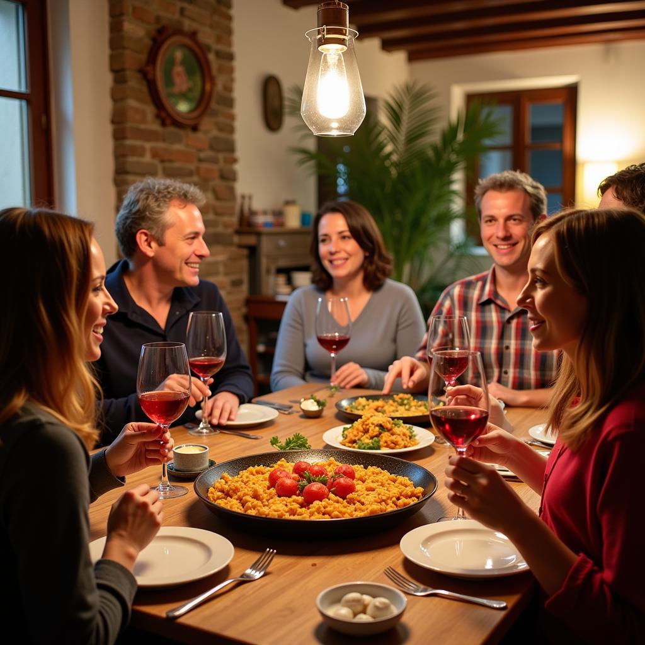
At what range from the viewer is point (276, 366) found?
319 cm

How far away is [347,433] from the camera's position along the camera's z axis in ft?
6.20

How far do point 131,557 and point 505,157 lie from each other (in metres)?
7.00

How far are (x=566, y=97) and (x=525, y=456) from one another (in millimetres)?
6306

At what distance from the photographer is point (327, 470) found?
158 cm

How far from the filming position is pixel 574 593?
1100 millimetres

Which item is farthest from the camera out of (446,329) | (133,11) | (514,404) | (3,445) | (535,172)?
(535,172)

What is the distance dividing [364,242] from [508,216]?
74 cm

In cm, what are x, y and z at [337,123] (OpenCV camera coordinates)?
(4, -50, 189)

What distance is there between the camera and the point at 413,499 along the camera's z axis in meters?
1.42

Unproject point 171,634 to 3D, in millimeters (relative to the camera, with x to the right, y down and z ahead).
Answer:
(-217, 447, 1088)

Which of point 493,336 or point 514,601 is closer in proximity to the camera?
point 514,601

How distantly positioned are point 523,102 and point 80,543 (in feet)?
23.1

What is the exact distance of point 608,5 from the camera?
543cm

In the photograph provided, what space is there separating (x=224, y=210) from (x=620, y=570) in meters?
4.13

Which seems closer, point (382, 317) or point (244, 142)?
point (382, 317)

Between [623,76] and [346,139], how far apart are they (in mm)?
2661

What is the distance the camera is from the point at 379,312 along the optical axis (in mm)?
3260

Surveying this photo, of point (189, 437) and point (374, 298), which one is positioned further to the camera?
point (374, 298)

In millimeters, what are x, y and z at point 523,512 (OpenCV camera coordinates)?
(302, 286, 1144)

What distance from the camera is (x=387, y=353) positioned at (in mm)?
3215

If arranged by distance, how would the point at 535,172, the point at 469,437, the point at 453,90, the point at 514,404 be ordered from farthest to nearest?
the point at 535,172
the point at 453,90
the point at 514,404
the point at 469,437

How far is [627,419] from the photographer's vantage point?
1137 mm
